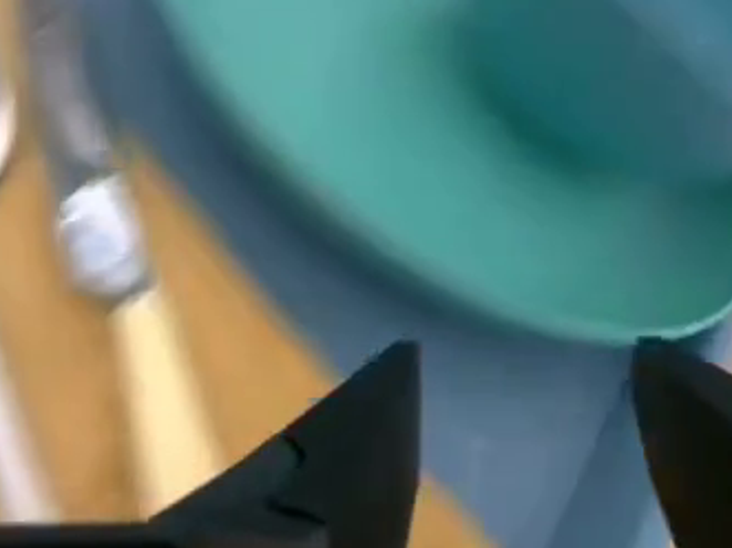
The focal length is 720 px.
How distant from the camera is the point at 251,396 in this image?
17.2 cm

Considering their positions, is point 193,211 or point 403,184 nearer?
point 193,211

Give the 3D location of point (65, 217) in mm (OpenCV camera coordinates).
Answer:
(-67, -13, 170)

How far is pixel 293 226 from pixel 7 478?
9.7 centimetres

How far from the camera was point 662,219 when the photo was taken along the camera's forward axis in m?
0.265

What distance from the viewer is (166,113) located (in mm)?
210

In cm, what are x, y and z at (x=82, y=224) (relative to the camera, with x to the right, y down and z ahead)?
(-6.3, -1.1, 16.9)

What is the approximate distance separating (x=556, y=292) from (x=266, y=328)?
100 mm

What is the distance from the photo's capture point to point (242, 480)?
68 mm

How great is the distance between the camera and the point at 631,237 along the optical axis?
259 millimetres

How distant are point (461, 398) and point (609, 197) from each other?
11.3 cm

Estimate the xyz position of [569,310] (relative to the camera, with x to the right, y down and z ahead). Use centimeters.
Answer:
(6.5, 1.2, 22.5)

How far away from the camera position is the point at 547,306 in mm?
225

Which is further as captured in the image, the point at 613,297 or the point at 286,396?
the point at 613,297

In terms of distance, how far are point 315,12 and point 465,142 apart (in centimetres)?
7.1

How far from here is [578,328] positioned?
19.6 cm

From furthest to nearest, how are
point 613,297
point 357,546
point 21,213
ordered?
point 613,297 → point 21,213 → point 357,546

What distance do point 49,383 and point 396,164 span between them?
12.5 centimetres

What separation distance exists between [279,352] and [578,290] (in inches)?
4.21

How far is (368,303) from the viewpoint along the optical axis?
21.1 cm

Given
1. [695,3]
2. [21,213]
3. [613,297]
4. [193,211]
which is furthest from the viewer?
[695,3]

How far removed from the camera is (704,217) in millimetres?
263

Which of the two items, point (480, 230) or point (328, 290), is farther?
point (480, 230)
